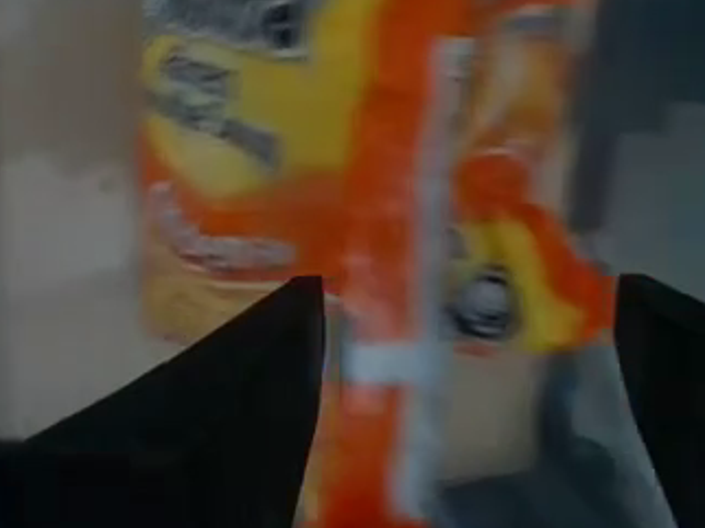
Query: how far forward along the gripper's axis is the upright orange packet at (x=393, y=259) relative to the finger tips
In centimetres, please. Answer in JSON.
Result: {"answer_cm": 1.8}
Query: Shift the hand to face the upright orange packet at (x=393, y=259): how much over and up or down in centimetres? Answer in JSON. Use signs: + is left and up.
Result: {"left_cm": 1.4, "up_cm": 0.0}
